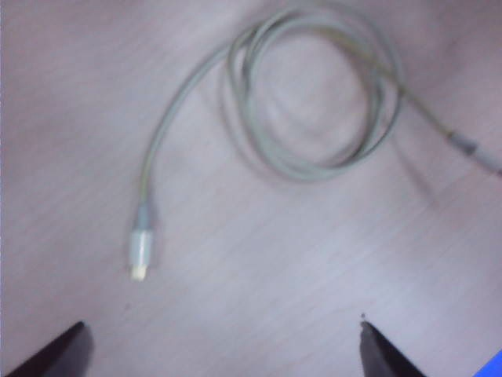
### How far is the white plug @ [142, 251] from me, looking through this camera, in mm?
173 mm

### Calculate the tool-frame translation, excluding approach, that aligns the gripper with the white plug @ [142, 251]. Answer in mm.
left 47 mm, down 31 mm

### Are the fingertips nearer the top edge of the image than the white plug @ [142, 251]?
no

